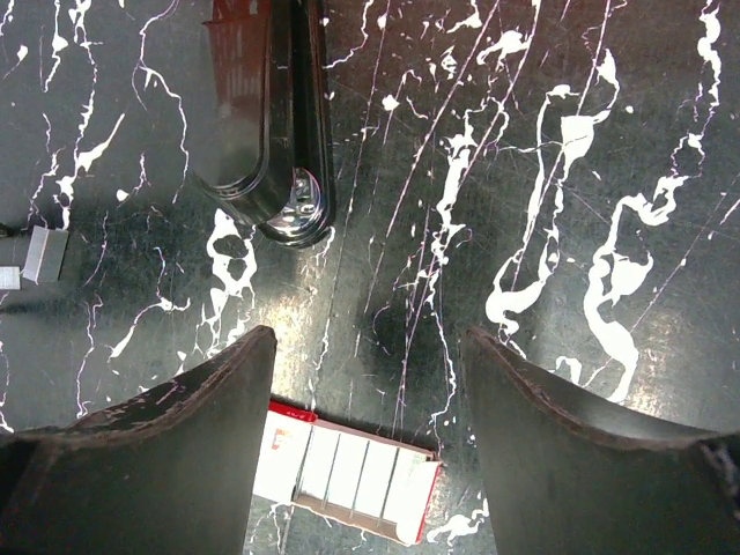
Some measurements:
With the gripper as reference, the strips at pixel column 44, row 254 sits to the left.
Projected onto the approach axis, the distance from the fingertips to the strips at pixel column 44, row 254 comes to seven centimetres.
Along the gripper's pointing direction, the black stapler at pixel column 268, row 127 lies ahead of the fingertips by four centimetres.
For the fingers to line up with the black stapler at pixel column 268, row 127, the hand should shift three centimetres to the left.
